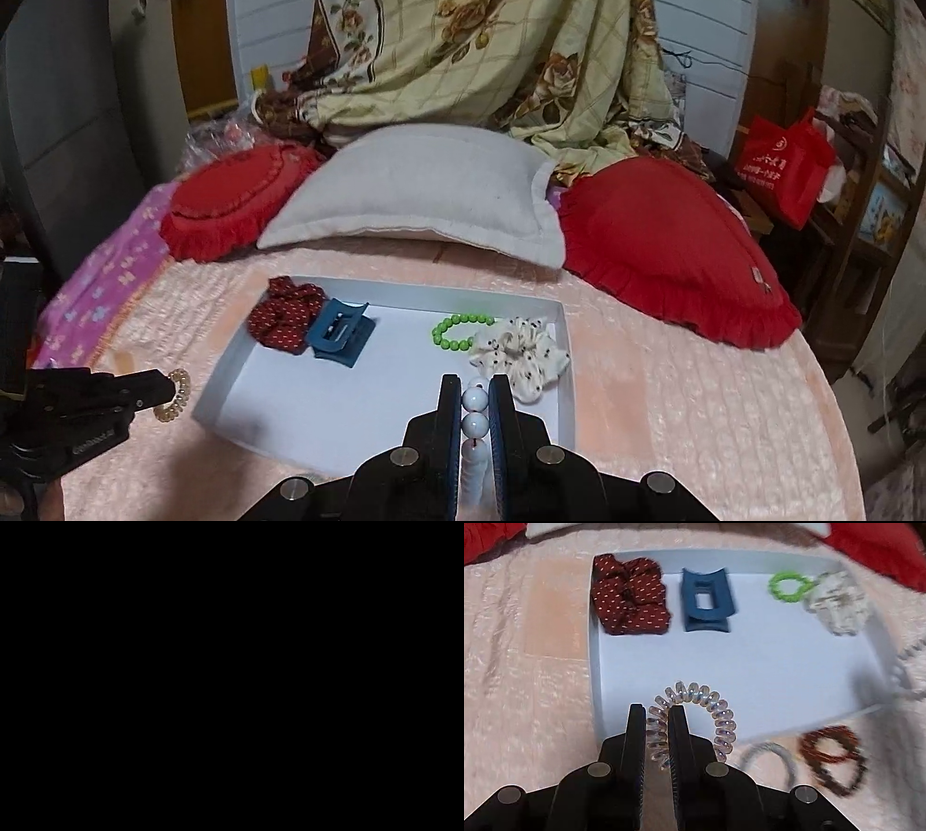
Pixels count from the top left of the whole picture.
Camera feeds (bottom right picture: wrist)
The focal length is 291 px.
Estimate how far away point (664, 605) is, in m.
0.273
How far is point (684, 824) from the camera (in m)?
0.062
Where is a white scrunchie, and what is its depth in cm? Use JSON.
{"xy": [837, 607], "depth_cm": 28.8}
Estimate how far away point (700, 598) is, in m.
0.293
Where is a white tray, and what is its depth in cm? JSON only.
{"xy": [752, 663], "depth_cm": 26.7}
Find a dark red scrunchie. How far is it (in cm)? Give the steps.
Location: (630, 600)
Endpoints: (591, 595), (665, 593)
Apparent size = sqrt((665 - 591)^2 + (595 - 593)^2) = 74 px
Actual size: about 7.0 cm
Distance from the camera = focal length * actual size / apparent size = 291 * 7.0 / 74 = 27.5 cm
